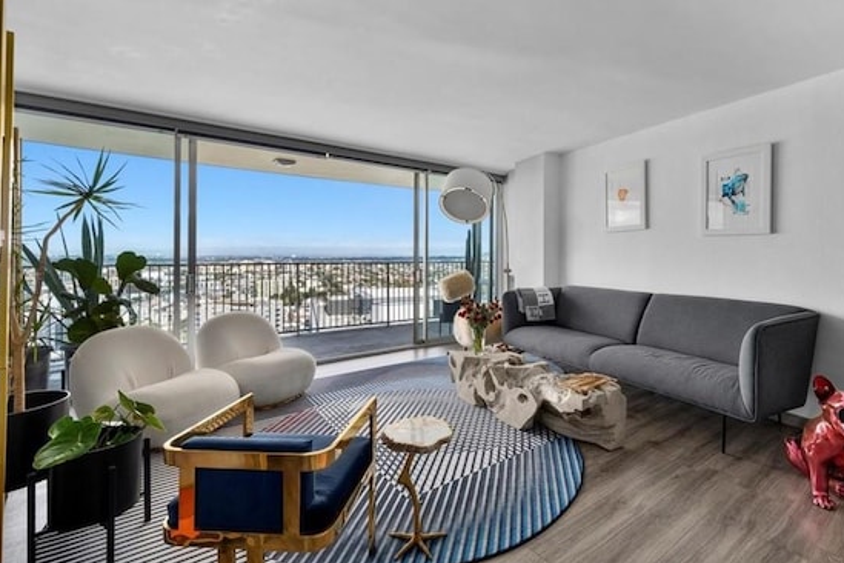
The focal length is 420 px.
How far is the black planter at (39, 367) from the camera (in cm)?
269.7
